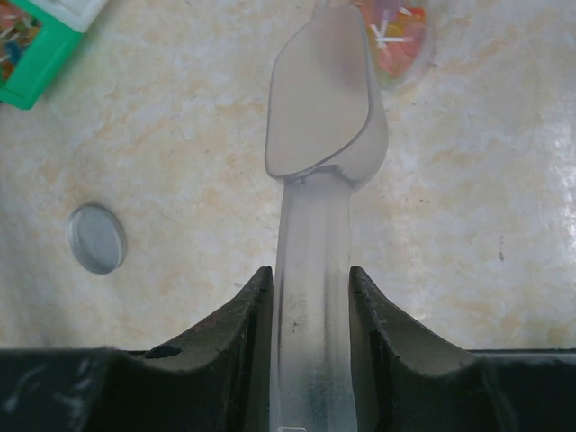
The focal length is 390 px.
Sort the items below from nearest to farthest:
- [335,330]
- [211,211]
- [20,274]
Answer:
[335,330] → [211,211] → [20,274]

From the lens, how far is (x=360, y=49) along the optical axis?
0.177 meters

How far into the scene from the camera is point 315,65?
0.182 m

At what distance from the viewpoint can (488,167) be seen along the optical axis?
29.8cm

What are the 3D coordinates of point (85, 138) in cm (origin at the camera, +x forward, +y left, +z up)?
(47.0, 23.3, 9.0)

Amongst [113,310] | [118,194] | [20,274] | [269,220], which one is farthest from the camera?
[20,274]

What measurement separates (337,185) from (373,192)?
19.7cm

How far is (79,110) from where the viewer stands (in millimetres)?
463

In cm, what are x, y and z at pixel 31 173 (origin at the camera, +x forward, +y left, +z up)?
(52.2, 32.4, 5.4)

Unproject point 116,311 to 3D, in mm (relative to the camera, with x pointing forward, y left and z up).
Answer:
(517, 218, -123)

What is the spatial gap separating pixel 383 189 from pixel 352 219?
0.041 meters

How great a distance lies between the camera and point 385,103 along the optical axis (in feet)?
1.052

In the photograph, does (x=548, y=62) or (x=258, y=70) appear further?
(x=258, y=70)

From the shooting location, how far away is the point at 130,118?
0.436 meters

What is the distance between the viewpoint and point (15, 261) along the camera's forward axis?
0.578 meters

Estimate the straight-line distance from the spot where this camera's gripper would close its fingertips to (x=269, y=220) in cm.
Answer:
24.6

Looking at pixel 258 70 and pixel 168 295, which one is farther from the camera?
pixel 168 295

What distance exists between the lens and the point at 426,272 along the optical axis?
0.338 m

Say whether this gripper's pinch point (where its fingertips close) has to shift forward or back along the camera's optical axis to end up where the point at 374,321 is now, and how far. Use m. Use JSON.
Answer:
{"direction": "back", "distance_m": 0.060}

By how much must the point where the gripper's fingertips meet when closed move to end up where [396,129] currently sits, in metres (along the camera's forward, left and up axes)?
(0.173, -0.081, 0.095)

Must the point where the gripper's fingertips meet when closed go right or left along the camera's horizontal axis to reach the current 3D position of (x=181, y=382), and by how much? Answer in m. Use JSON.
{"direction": "left", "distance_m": 0.022}

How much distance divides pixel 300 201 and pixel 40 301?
1.866 feet

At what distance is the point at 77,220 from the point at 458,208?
0.442 meters

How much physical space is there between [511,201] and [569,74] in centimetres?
10.0

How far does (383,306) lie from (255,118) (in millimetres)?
304

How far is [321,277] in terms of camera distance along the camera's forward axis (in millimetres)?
134

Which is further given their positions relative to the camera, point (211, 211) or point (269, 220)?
point (211, 211)
